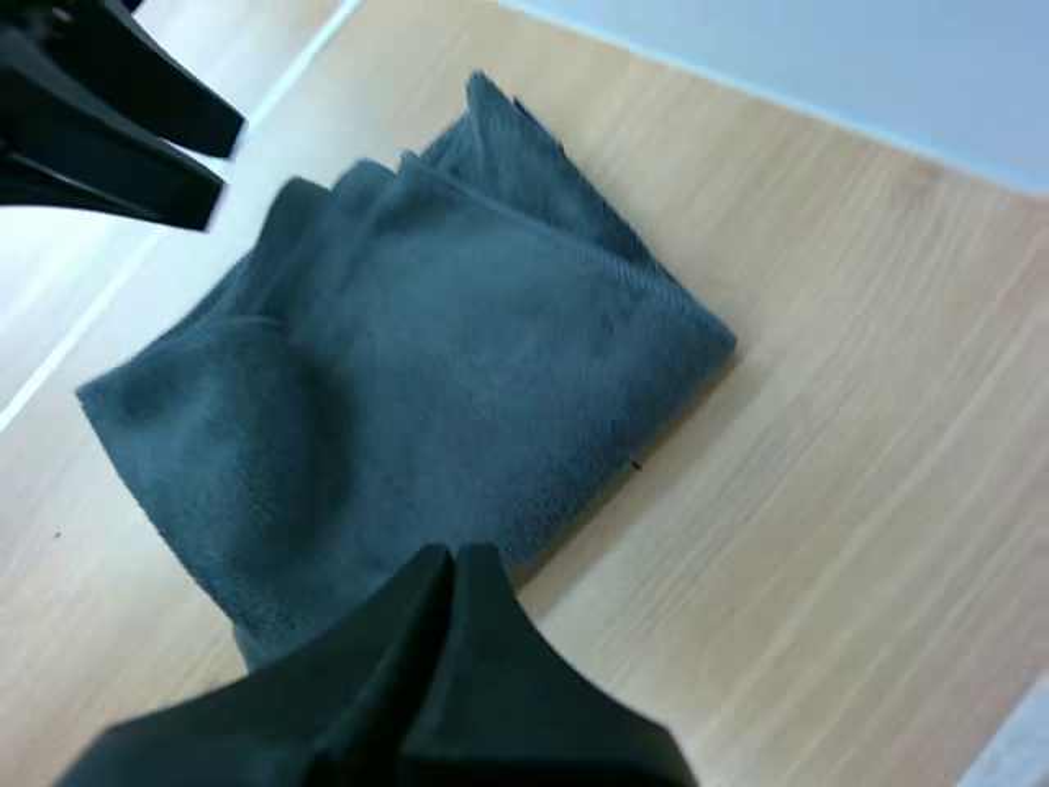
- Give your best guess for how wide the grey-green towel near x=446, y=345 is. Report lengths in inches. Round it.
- 8 inches
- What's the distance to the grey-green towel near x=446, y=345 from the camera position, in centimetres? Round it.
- 24 centimetres
